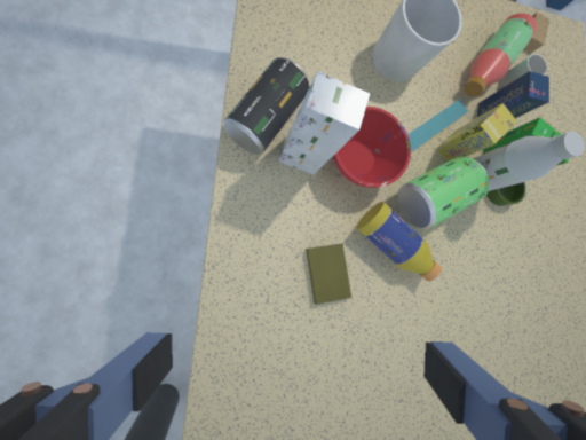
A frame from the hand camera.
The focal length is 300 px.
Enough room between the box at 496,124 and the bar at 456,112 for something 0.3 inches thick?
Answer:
yes
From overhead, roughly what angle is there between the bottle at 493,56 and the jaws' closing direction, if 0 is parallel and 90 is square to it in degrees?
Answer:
52
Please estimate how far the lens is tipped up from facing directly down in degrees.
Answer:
14
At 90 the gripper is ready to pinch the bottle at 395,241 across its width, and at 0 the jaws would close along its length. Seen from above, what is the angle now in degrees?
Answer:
39
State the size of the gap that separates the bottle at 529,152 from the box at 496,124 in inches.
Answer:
0.5
